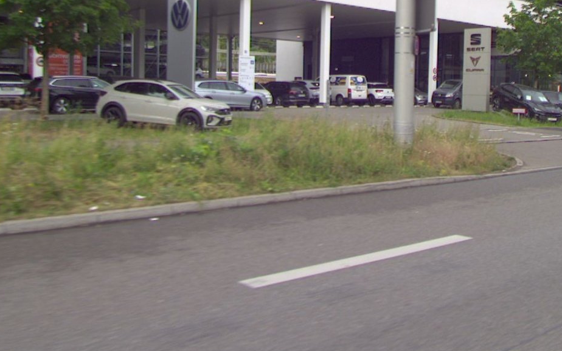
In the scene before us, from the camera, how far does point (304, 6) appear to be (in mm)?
38190

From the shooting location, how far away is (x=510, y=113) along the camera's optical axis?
107 ft

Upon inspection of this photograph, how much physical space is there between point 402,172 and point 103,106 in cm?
1072

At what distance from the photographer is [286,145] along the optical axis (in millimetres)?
10462

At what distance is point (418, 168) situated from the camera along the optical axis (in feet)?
39.6

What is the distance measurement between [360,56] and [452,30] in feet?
38.2

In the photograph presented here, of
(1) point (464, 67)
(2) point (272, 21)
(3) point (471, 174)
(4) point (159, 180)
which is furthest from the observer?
(2) point (272, 21)

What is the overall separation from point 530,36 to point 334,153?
28604 mm

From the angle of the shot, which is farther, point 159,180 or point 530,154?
point 530,154

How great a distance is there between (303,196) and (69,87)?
56.5 feet

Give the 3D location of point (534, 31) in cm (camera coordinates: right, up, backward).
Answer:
(1532, 826, -3494)

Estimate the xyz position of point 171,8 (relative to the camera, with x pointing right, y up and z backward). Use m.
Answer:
(-4.04, 5.91, -22.03)

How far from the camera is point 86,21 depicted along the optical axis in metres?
17.1

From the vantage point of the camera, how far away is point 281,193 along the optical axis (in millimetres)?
9508

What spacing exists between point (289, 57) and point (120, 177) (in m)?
63.6

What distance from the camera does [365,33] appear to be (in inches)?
2247

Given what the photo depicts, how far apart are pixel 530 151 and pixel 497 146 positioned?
0.96 metres

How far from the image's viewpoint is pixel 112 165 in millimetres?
10156

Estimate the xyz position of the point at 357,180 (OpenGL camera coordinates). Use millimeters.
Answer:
(1377, -90, -10706)

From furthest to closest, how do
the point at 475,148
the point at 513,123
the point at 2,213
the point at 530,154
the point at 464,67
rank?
the point at 464,67 > the point at 513,123 > the point at 530,154 > the point at 475,148 > the point at 2,213

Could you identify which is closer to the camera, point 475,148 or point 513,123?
point 475,148

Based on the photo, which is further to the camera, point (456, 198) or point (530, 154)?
point (530, 154)

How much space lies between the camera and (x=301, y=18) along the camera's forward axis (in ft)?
149
